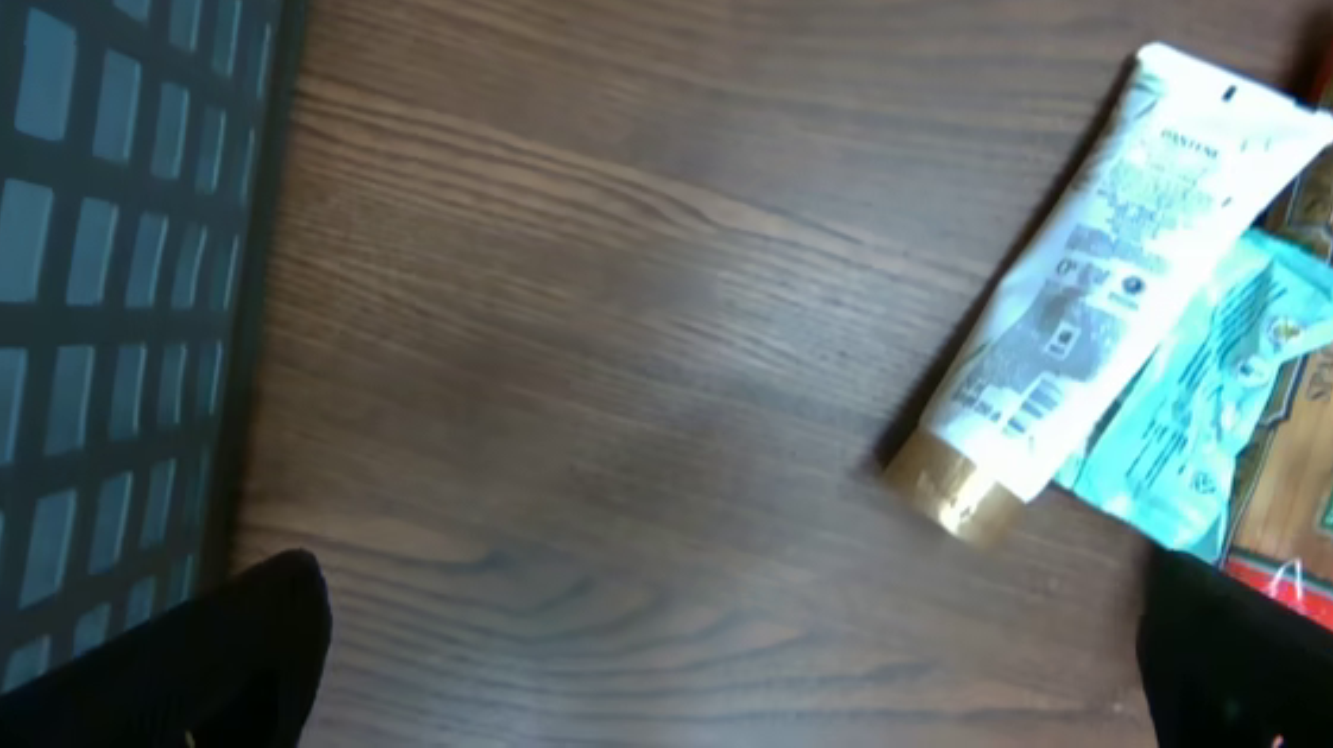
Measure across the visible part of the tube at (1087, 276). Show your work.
Physical span: about 20.9 cm
Endpoints: (906, 496), (1247, 82)
Span in the image = sqrt((1247 - 906)^2 + (496 - 82)^2) = 536 px
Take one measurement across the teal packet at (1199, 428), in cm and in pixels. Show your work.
Physical span: about 11.7 cm
Endpoints: (1134, 523), (1316, 259)
Span in the image = sqrt((1316 - 1134)^2 + (523 - 259)^2) = 321 px
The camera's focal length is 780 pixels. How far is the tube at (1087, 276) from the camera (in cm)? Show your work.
Distance = focal length * physical span / span in the image = 780 * 20.9 / 536 = 30.4 cm
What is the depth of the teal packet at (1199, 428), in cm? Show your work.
Distance = focal length * physical span / span in the image = 780 * 11.7 / 321 = 28.4 cm
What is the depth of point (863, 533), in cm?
31.5
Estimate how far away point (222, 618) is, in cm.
7.7
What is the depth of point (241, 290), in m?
0.287
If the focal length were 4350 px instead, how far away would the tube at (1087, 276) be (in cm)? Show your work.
Distance = focal length * physical span / span in the image = 4350 * 20.9 / 536 = 169.6 cm
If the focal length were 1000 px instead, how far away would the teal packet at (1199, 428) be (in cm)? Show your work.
Distance = focal length * physical span / span in the image = 1000 * 11.7 / 321 = 36.4 cm
